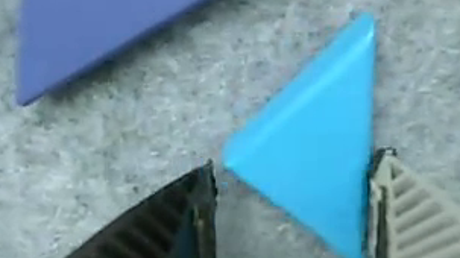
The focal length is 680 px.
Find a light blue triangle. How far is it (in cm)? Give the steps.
Position in the image: (304, 149)
Edge pixels: (240, 131), (370, 139)
Span in pixels = sqrt((370 - 240)^2 + (139 - 131)^2) = 130 px
Actual span: about 2.2 cm
Distance = focal length * actual span / span in pixels = 680 * 2.2 / 130 = 11.5 cm
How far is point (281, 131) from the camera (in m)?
0.111
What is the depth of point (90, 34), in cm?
10.3
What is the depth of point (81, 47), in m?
0.104
